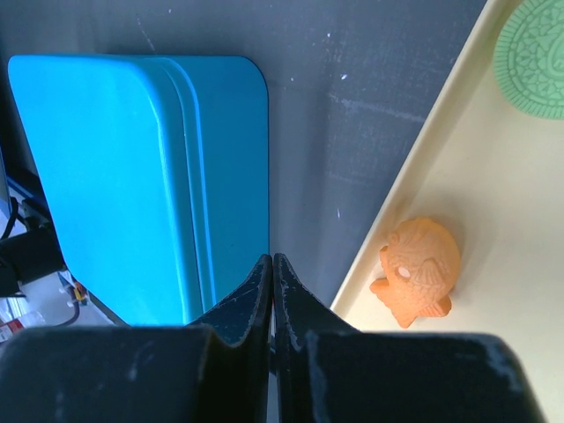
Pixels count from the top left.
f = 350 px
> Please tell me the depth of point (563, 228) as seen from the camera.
13.2 centimetres
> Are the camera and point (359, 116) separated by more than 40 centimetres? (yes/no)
no
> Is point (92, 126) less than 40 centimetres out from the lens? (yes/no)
yes
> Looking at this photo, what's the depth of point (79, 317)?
53.5 centimetres
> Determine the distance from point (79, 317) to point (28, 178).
22.3 centimetres
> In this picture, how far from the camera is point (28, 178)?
47.4 centimetres
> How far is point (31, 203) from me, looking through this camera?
48.2 centimetres
